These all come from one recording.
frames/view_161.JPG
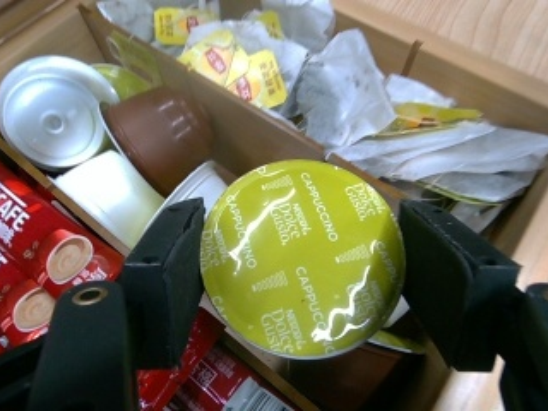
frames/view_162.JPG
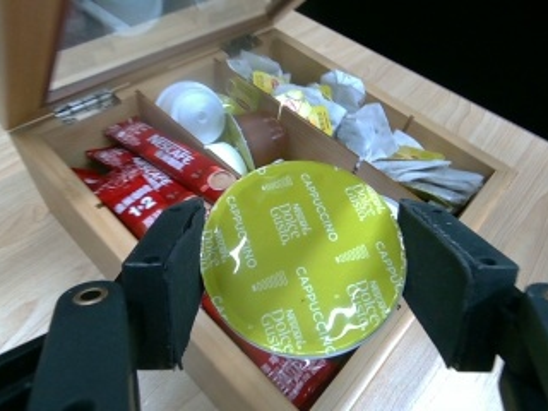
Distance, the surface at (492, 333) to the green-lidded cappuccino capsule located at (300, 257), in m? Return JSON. {"estimate_m": 0.040}
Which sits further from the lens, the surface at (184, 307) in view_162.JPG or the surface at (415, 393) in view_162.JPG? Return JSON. {"estimate": "surface at (415, 393) in view_162.JPG"}
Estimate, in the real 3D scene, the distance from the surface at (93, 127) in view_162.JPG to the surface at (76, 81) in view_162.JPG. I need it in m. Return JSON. {"estimate_m": 0.032}
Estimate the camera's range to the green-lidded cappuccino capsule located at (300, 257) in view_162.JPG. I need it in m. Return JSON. {"estimate_m": 0.085}
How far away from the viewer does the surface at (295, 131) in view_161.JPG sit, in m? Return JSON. {"estimate_m": 0.139}
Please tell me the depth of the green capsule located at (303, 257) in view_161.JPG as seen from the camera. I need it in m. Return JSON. {"estimate_m": 0.082}
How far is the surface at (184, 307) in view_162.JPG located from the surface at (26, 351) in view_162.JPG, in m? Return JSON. {"estimate_m": 0.028}
